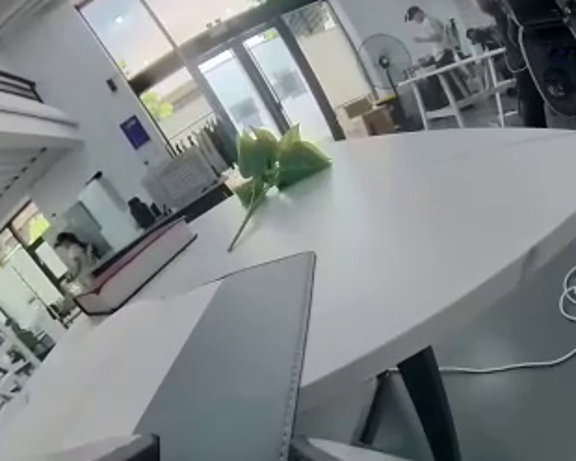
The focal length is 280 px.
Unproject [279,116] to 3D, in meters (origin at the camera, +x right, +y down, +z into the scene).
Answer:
(-0.094, -1.863, 4.654)

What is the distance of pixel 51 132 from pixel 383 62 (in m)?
4.647

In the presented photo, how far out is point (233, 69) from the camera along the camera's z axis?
4327 mm

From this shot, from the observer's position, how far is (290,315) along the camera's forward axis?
151 mm

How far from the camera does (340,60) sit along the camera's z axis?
15.079 feet

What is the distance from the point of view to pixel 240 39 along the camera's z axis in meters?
4.233

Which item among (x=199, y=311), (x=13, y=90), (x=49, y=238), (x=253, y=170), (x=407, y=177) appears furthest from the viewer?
(x=49, y=238)

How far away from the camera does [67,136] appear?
3.215m

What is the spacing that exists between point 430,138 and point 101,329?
1.654ft

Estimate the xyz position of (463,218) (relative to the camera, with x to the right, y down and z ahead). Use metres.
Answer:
(0.108, -0.011, 0.170)

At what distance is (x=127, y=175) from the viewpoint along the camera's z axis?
394.9 centimetres

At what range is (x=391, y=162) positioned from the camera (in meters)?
0.350

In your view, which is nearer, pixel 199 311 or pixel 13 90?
pixel 199 311

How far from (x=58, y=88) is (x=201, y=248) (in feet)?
16.153

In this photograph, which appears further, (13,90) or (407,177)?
(13,90)

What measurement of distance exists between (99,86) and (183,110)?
1.323 metres

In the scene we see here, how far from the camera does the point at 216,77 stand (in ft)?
14.053

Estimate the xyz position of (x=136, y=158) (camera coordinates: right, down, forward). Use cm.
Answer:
(-223.0, -118.3, 394.8)

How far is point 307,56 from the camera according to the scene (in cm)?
448.5

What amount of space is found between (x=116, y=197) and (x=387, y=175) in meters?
4.583

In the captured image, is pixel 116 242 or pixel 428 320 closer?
pixel 428 320

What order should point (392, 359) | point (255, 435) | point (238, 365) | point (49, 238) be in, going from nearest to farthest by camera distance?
point (255, 435), point (392, 359), point (238, 365), point (49, 238)

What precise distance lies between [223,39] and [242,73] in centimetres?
60.4
